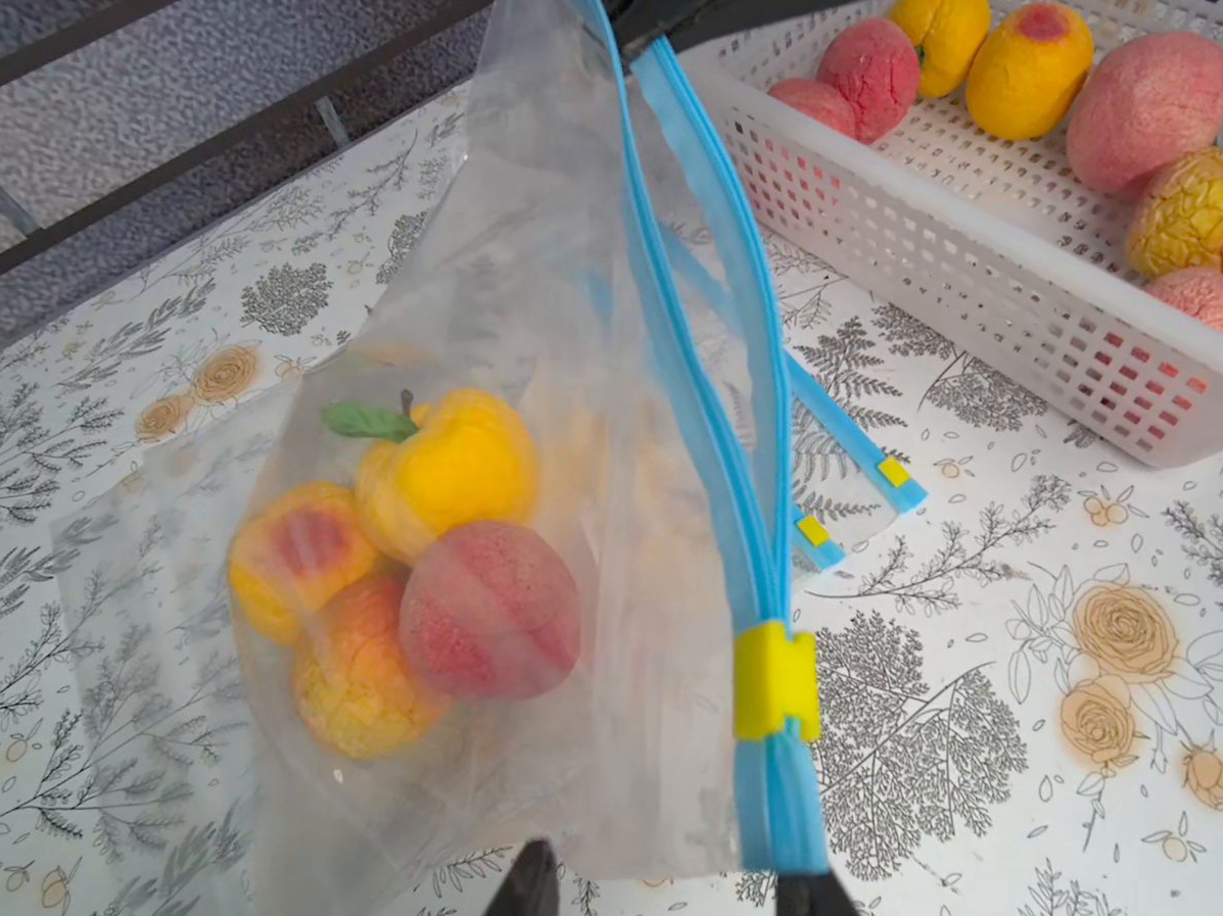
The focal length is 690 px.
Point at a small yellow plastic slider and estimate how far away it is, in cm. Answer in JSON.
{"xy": [773, 661], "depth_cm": 9.8}
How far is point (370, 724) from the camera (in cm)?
24.9
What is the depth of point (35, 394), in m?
0.421
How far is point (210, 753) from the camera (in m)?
0.304
